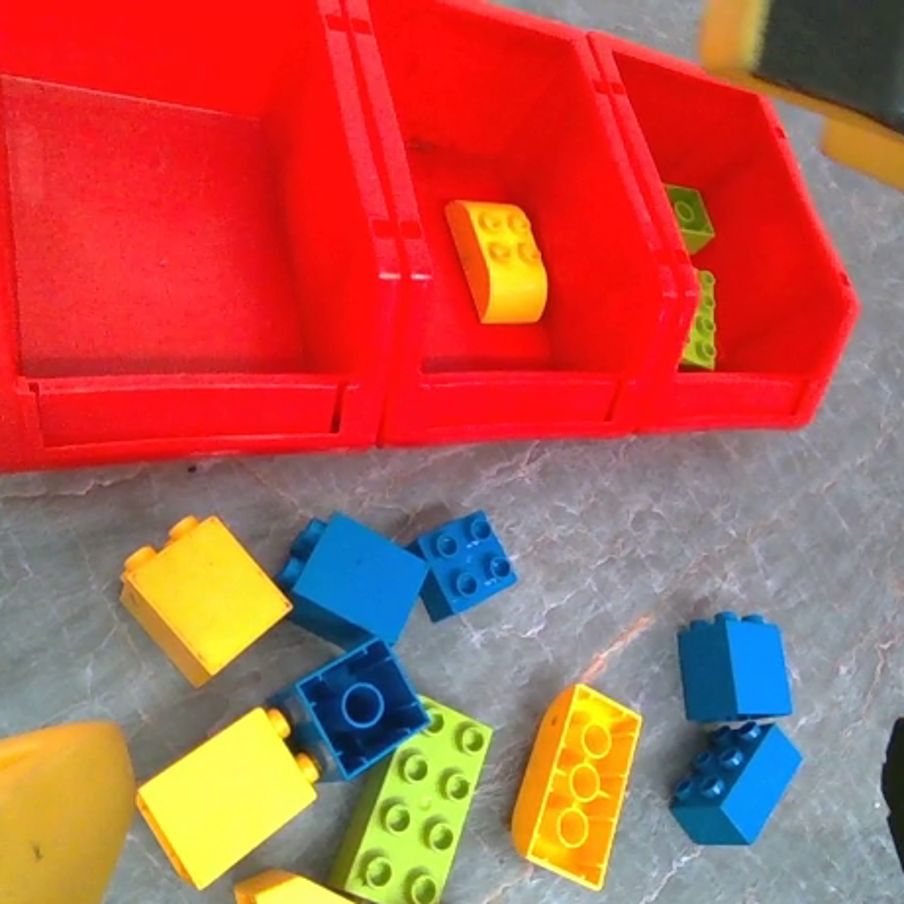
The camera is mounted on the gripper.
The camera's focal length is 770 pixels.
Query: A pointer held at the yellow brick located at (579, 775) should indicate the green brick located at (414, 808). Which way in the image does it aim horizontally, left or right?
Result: Left
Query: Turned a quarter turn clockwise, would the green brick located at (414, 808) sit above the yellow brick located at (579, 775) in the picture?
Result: Yes
